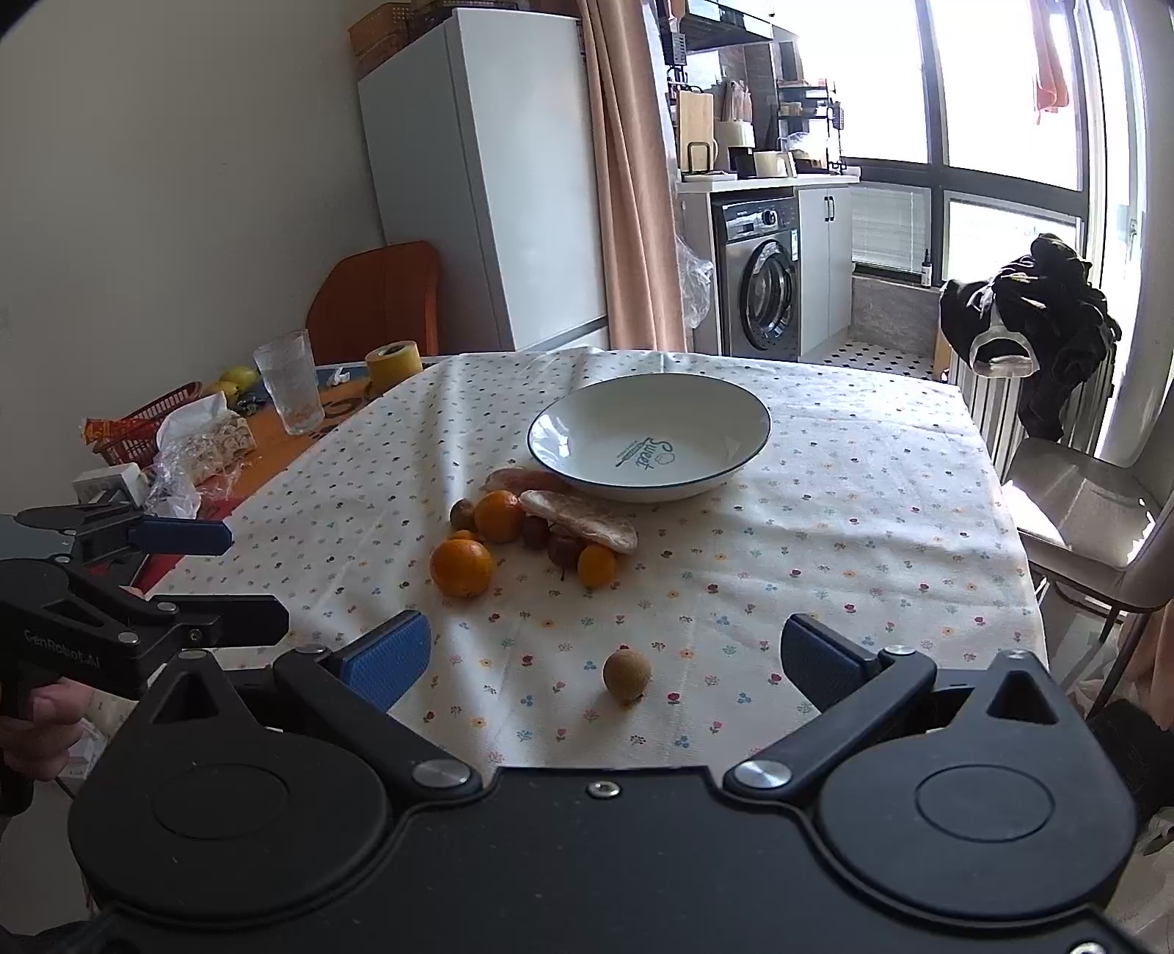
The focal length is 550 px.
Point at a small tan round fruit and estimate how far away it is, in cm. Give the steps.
Pixel: (625, 671)
Endpoints: (604, 663), (647, 685)
Size in the image = √((647 - 604)² + (685 - 663)²) = 48 px
Physical size ≈ 2.5 cm
Depth = focal length × physical size / size in the image = 550 × 2.5 / 48 = 28.6 cm
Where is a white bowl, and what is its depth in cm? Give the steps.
Pixel: (646, 439)
Endpoints: (529, 447), (769, 429)
Size in the image = √((769 - 529)² + (447 - 429)²) = 241 px
Physical size ≈ 20.0 cm
Depth = focal length × physical size / size in the image = 550 × 20.0 / 241 = 45.6 cm
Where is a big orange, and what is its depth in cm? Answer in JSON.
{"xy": [462, 564], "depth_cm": 34.3}
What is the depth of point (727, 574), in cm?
35.1
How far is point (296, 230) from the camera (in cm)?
122.0
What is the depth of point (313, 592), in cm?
37.6
